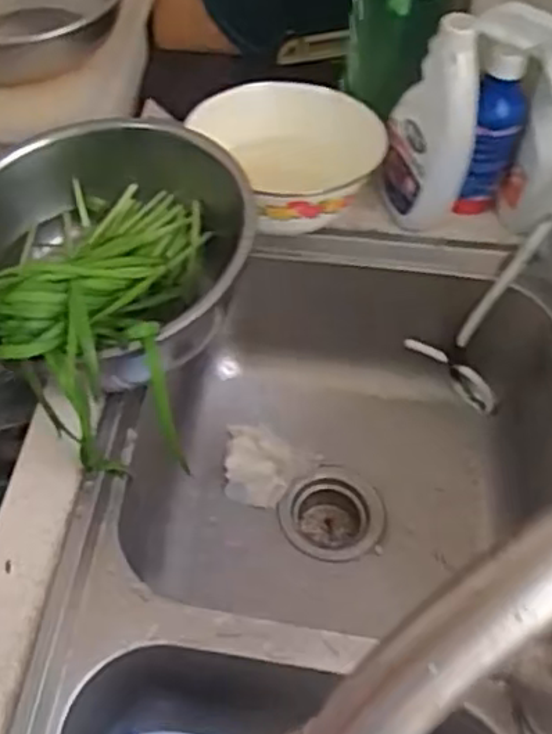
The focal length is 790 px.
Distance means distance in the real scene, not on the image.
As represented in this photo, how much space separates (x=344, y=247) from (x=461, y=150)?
146 mm

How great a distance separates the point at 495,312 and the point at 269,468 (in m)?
0.29

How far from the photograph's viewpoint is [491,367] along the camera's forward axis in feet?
2.89

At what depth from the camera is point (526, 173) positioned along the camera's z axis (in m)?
0.83

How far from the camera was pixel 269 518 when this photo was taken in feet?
2.86

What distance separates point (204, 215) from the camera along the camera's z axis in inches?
30.87

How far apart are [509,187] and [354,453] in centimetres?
33.9

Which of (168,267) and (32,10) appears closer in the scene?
(168,267)

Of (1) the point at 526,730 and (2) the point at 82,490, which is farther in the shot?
(2) the point at 82,490

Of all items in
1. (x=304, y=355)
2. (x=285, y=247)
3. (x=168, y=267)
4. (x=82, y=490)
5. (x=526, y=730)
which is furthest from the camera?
(x=304, y=355)

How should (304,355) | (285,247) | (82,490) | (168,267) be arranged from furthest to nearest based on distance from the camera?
(304,355)
(285,247)
(168,267)
(82,490)

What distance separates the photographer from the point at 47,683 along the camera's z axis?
0.57 meters

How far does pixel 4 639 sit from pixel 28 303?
0.25m

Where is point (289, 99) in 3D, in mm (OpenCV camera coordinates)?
(12, -292, 861)

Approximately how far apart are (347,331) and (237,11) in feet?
1.36

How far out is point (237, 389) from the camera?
944mm

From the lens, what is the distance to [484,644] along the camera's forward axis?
23.7 cm

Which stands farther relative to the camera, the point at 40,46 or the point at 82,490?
the point at 40,46

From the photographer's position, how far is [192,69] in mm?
1072

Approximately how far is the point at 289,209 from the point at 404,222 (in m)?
0.15

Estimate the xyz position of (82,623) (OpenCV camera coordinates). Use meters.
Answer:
(-0.148, 0.195, 0.597)

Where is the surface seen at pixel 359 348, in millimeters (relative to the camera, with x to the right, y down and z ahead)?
(91, -22, 912)

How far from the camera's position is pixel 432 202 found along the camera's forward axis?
0.85 m
